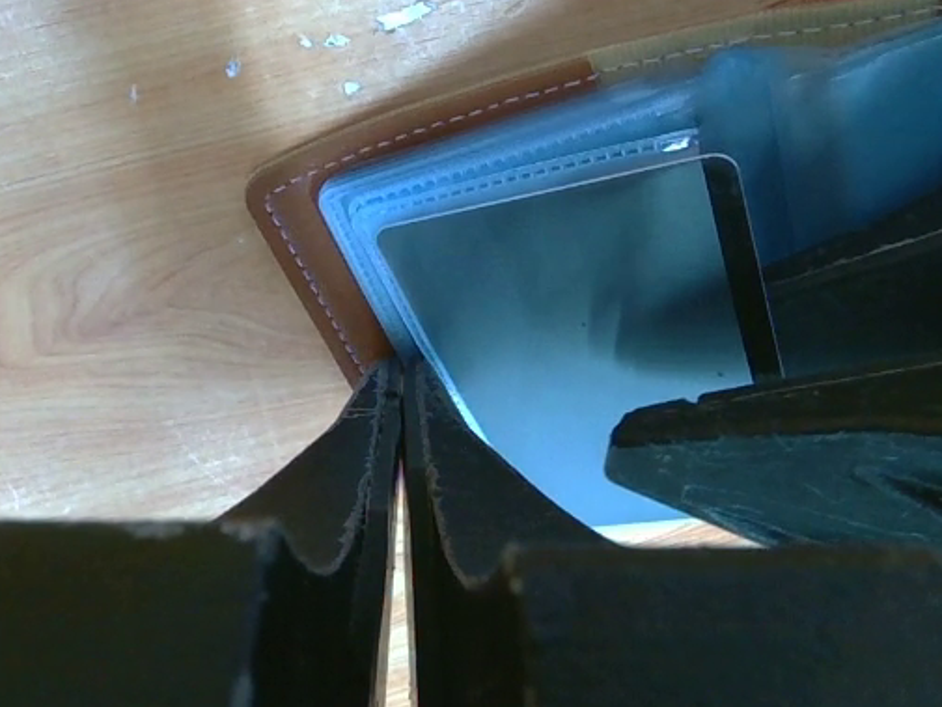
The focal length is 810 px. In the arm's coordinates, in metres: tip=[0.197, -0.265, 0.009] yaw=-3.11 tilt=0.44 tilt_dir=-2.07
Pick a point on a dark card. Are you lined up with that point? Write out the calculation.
Dark card: pixel (575, 299)
Going straight down, the gripper lands at: (394, 358)
Gap right in the picture: about 0.028 m
Gap up in the picture: about 0.019 m
Picture right, in the arm's axes = (cos(yaw), sin(yaw)) = (cos(-3.11), sin(-3.11)) = (-1.000, -0.032)
Picture up, in the arm's axes = (-sin(yaw), cos(yaw)) = (0.032, -1.000)
Move = gap right * picture right + gap up * picture up = 0.028 * (-1.000, -0.032) + 0.019 * (0.032, -1.000) = (-0.027, -0.020) m
Goal = tip + move = (0.197, -0.265) + (-0.027, -0.020) = (0.170, -0.285) m
Length of the move = sqrt((-0.027)^2 + (-0.020)^2) = 0.034 m
Lined up (within 0.02 m)? 0.034 >= 0.02, so no
